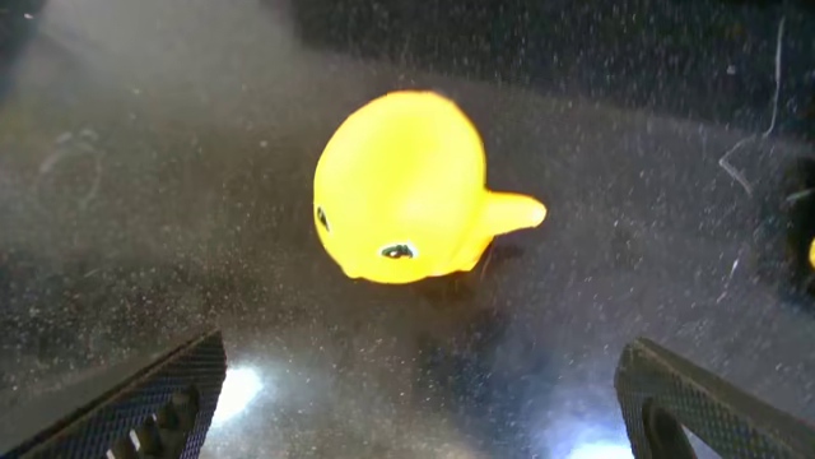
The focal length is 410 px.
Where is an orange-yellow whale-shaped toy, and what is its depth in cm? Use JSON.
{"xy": [401, 185], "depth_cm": 13.1}
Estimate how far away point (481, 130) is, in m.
0.271
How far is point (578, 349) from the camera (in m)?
0.229
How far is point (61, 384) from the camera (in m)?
0.292
